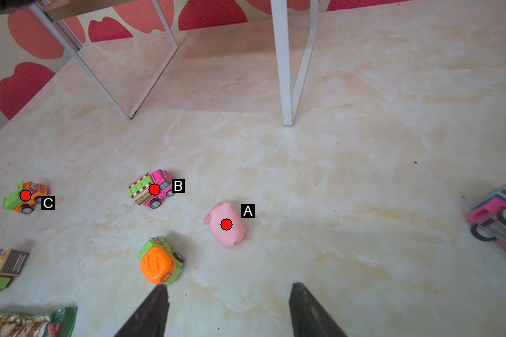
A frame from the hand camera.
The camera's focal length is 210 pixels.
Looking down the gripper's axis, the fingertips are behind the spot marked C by twenty-one centimetres.
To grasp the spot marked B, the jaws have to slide left.
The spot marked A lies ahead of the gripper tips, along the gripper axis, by ten centimetres.
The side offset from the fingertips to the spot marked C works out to thirty centimetres left.
